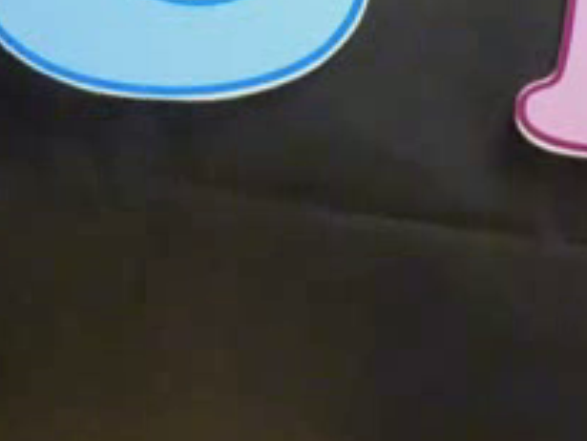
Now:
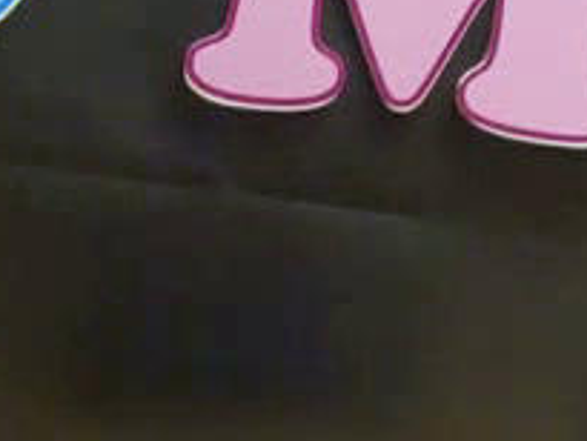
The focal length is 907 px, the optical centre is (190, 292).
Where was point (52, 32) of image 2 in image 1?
[374, 71]
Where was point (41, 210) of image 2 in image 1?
[366, 257]
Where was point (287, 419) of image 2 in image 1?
out of view
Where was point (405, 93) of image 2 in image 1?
out of view
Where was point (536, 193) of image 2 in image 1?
out of view
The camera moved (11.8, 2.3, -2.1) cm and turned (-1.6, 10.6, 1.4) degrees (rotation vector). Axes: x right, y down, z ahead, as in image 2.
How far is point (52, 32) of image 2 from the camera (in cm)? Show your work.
In image 1: (374, 71)
Lens distortion: too large to triangulate
Depth by eye ≈ 64.3 cm
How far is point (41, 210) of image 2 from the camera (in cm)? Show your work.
In image 1: (366, 257)
Lens distortion: too large to triangulate
Depth by eye ≈ 67.5 cm
